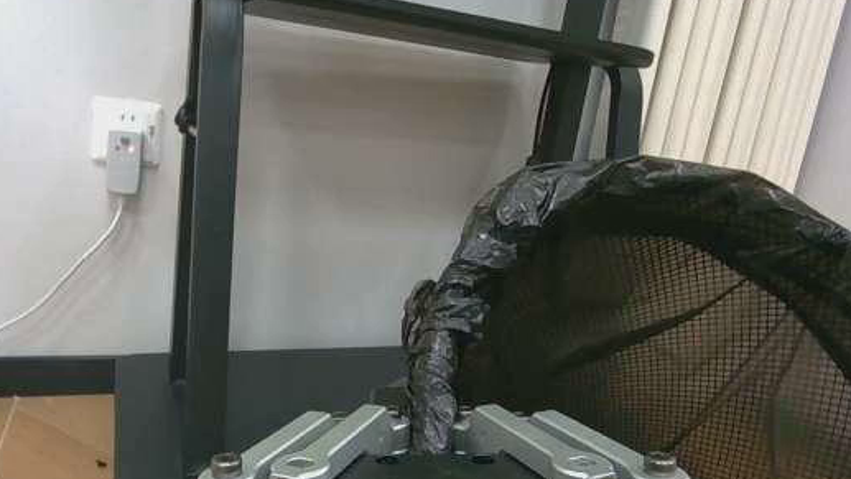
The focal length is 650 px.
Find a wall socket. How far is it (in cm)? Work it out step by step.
Pixel: (125, 112)
Edge pixels: (92, 128), (161, 133)
Apparent span = √((161 - 92)² + (133 - 128)²) = 69 px
Real span ≈ 8.8 cm
Distance = focal length · real span / apparent span = 650 · 8.8 / 69 = 82.9 cm
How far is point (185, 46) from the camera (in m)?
0.876
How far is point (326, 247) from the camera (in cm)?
102.7
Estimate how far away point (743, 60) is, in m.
1.001
